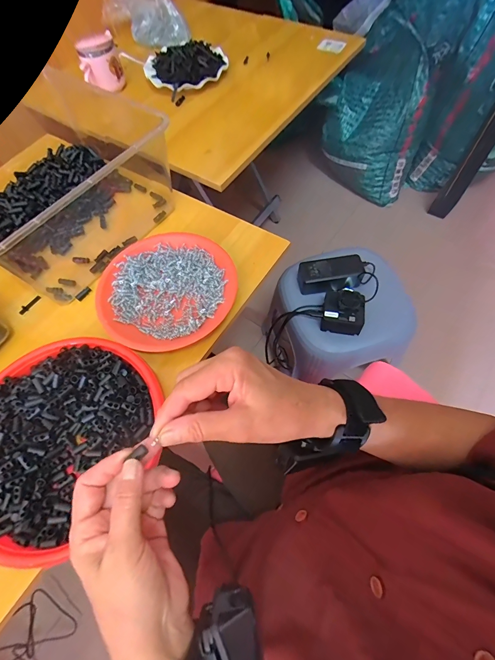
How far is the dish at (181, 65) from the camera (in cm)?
71.6
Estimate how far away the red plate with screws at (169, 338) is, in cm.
45.7
